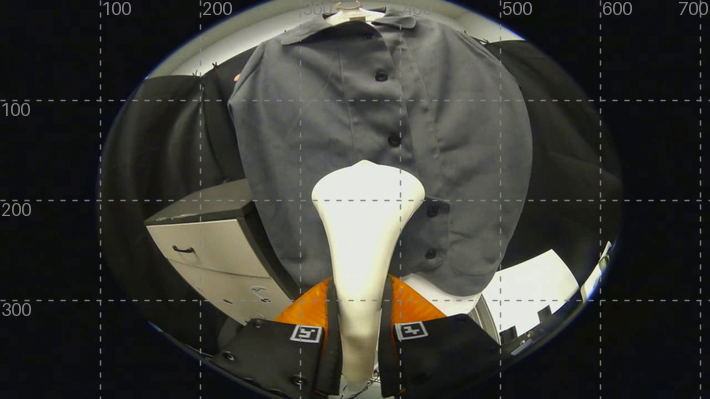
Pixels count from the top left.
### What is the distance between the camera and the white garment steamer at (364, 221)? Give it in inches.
5.2 inches

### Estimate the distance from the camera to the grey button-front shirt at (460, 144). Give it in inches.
7.8 inches

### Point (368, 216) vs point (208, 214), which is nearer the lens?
point (368, 216)

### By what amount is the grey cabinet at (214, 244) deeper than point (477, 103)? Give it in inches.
3.1 inches

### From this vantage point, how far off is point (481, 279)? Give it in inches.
9.2 inches

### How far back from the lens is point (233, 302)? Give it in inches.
14.7 inches

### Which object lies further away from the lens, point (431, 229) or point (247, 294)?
point (247, 294)

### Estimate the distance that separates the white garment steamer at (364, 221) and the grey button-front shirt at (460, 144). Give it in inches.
7.0 inches

